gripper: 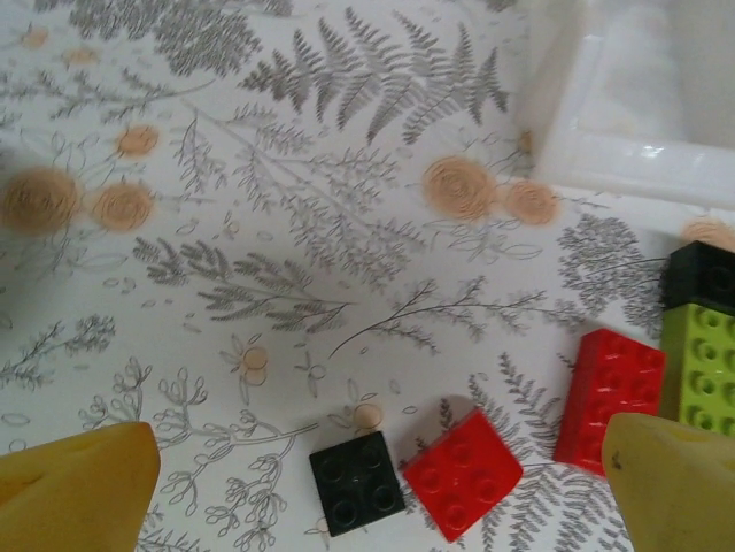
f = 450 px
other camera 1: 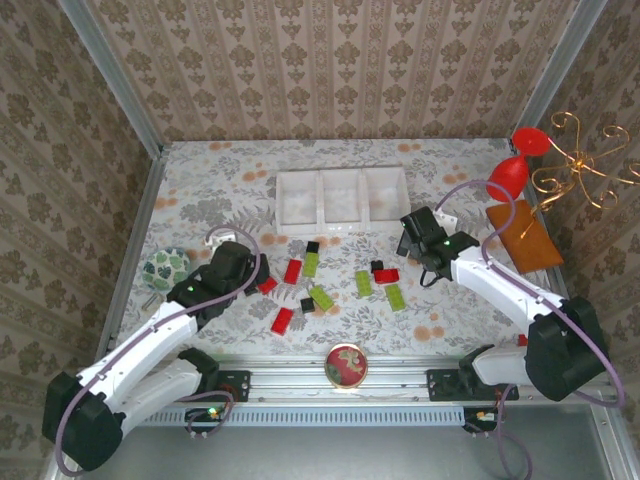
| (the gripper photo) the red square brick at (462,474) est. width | 4.4 cm |
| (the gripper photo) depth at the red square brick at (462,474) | 18.2 cm |
